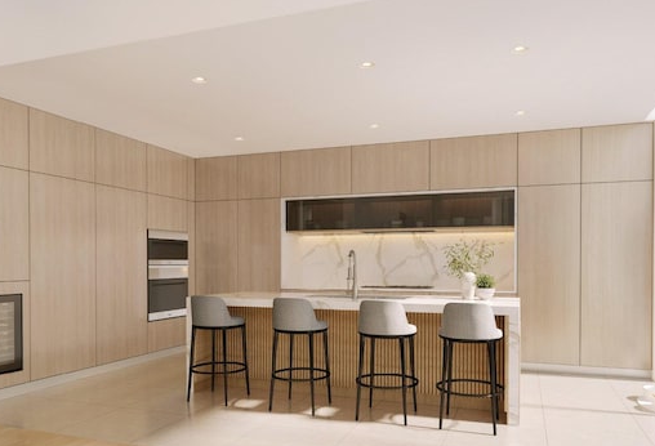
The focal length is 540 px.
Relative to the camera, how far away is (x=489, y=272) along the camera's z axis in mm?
6110

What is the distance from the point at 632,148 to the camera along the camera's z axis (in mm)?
5560

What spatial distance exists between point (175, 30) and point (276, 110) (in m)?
1.78

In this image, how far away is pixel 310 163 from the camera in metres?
6.86

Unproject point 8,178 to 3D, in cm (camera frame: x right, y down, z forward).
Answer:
(-285, -40, 483)

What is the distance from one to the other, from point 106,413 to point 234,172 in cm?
378

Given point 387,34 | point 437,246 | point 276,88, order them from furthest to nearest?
point 437,246 → point 276,88 → point 387,34

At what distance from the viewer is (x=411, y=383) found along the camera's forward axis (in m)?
4.48

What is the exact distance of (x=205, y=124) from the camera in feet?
18.7

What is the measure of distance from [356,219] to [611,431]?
360 centimetres

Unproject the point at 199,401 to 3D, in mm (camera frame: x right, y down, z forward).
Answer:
(-1092, 1521, 4544)

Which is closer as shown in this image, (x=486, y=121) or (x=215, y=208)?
(x=486, y=121)

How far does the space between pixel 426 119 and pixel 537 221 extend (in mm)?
1720

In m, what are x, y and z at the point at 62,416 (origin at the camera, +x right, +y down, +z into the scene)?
(-2.05, 1.50, 4.14)

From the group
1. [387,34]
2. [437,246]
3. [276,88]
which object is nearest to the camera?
[387,34]

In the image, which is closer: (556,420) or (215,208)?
(556,420)

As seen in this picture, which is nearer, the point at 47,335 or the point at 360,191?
the point at 47,335

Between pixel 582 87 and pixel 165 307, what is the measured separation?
205 inches

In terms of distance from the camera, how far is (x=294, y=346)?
492 cm

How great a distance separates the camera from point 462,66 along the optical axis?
12.9 feet

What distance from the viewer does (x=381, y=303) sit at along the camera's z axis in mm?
3961

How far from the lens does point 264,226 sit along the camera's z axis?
23.1ft

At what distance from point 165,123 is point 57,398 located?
2.83 metres
